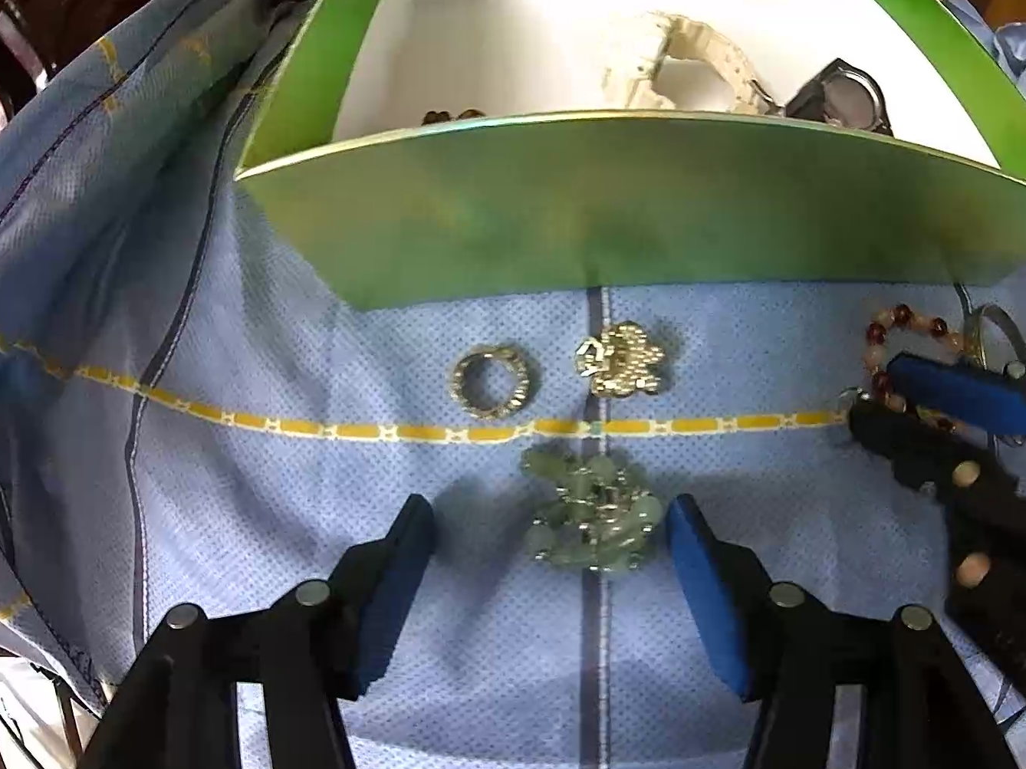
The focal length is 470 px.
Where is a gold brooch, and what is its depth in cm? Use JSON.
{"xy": [620, 358], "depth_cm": 12.7}
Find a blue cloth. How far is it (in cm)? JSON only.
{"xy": [471, 660], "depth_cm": 10.8}
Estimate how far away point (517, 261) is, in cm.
12.4
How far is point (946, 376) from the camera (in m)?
0.107
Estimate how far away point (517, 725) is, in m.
0.100
